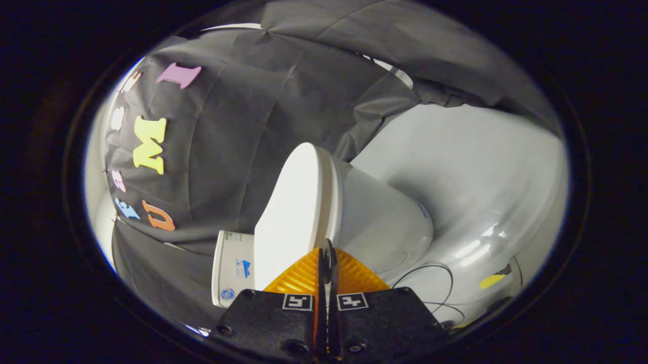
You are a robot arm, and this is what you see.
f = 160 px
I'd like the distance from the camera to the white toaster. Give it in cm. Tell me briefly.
I can't tell, because I don't see any white toaster.

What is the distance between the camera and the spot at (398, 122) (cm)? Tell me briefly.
The spot at (398, 122) is at a depth of 72.5cm.

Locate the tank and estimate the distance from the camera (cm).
(232, 268), 40.6cm

